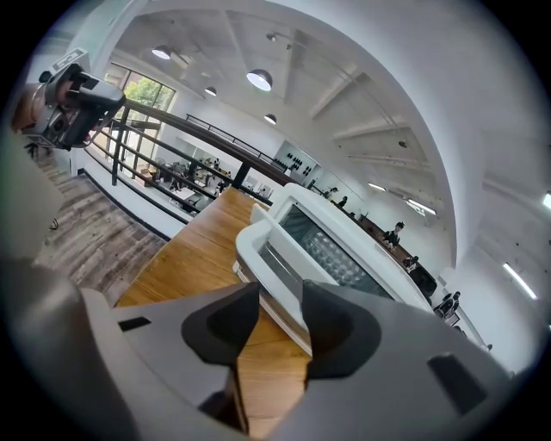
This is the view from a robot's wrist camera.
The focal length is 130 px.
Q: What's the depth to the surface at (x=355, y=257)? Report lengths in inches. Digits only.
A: 6.5
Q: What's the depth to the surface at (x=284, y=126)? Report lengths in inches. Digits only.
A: 188.7
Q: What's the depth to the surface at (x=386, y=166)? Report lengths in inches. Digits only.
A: 140.5
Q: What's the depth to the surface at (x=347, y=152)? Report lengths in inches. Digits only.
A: 203.1
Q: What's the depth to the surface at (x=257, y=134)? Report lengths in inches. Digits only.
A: 203.0
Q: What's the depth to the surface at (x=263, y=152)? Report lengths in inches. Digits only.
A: 219.6
